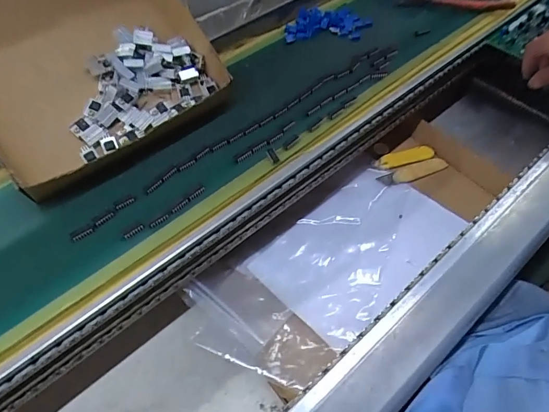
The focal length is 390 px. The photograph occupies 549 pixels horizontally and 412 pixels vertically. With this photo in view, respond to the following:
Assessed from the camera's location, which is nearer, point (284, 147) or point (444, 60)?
point (284, 147)

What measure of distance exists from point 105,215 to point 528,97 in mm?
493

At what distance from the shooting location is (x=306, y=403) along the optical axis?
0.877ft

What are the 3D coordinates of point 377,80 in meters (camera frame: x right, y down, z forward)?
(0.117, -0.142, 0.445)

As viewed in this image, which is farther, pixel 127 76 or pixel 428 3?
pixel 428 3

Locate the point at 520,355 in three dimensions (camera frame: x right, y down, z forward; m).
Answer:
(0.168, 0.102, 0.269)

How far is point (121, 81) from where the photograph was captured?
0.411 meters

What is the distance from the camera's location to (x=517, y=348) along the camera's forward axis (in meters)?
0.276

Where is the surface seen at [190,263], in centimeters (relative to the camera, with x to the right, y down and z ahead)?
(-7.6, 5.2, 35.6)

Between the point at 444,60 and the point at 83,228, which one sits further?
the point at 444,60

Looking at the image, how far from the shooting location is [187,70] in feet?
1.403

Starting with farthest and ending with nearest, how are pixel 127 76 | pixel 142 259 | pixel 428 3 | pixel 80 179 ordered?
pixel 428 3 > pixel 127 76 > pixel 80 179 > pixel 142 259

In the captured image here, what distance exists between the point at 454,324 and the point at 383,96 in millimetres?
255

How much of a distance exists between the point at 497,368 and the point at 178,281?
26.4cm

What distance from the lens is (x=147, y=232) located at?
33.9 cm

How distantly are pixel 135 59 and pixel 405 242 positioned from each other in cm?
36.4

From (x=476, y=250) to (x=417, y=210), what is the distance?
0.523 ft

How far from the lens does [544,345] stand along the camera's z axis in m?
0.259

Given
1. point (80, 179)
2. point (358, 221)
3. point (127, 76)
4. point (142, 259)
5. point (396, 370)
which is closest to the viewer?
point (396, 370)

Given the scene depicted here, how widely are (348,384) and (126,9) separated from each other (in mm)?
490

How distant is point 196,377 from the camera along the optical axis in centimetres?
38.3

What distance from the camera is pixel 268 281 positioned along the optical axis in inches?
16.65

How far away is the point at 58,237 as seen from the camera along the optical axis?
0.346m
